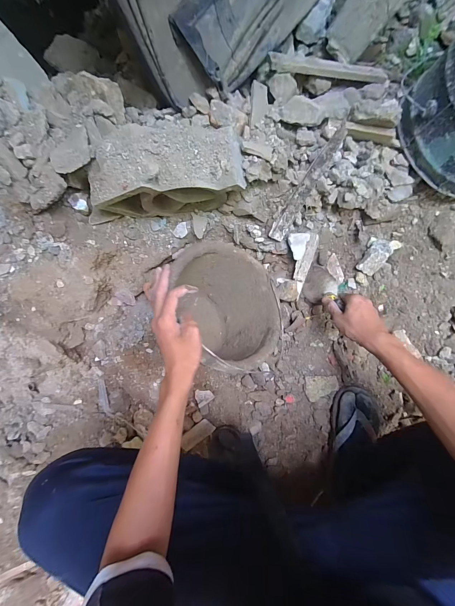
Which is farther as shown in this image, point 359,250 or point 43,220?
point 359,250

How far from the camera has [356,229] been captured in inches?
25.55

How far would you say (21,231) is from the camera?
0.500 m

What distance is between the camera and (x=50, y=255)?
0.522 meters

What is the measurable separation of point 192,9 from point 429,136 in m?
0.480

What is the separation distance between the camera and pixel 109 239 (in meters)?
0.587

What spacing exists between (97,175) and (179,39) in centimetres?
26.8

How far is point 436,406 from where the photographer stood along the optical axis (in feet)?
1.102

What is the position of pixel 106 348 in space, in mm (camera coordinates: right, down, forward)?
(-281, 106, 633)

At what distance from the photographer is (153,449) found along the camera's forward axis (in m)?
0.333

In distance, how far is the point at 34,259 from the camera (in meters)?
0.515

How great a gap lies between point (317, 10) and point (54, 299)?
838 mm

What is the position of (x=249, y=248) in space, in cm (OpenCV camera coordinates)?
(5.2, -13.0, 64.8)

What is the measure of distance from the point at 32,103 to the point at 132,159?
20.2cm

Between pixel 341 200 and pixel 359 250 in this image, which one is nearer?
pixel 341 200

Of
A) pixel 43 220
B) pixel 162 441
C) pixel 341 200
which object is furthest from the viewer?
pixel 341 200

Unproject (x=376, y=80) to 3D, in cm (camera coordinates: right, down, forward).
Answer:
(34.1, -50.8, 62.2)

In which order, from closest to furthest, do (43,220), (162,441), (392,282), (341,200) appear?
1. (162,441)
2. (43,220)
3. (341,200)
4. (392,282)

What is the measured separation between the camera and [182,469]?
0.573 m

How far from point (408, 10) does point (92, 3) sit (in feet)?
2.442

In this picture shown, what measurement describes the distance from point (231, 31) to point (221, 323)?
0.583 m

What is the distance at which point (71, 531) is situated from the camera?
0.319 meters

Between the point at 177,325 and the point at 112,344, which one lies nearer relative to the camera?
the point at 177,325
